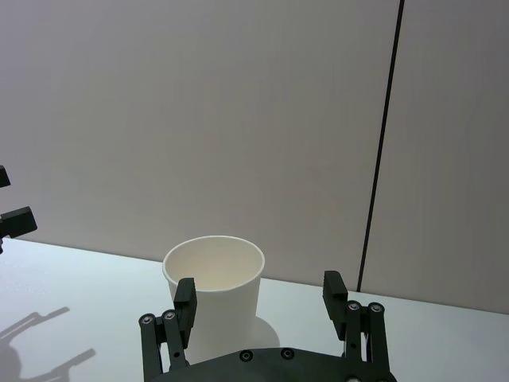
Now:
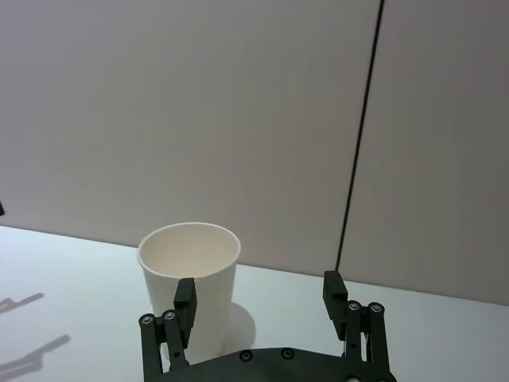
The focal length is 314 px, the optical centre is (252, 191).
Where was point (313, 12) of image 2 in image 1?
[333, 23]
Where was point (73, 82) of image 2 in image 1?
[99, 101]
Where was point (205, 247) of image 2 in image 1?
[229, 261]
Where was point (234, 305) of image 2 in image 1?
[258, 319]
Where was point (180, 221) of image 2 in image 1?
[202, 235]
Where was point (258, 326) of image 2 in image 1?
[283, 342]
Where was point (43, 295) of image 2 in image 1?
[68, 309]
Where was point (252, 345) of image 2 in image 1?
hidden
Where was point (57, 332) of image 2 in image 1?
[83, 346]
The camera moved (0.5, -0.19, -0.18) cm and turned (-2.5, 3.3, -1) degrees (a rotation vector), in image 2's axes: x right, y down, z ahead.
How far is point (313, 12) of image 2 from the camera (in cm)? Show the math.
Same point in image 1: (333, 23)
Lens distortion: small
With the camera's turn undone = (333, 23) rotated by (2.5, -3.3, 1) degrees = (319, 9)
Shift in x = 319 − 313 = 6 px, too small to triangulate
Depth by eye ≈ 30.8 cm
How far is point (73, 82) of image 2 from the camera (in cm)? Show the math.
Same point in image 1: (99, 101)
Lens distortion: small
With the camera's turn undone = (99, 101) rotated by (2.5, -3.3, 1) degrees = (75, 80)
Shift in x = 75 − 73 = 2 px, too small to triangulate
Depth by eye ≈ 39.1 cm
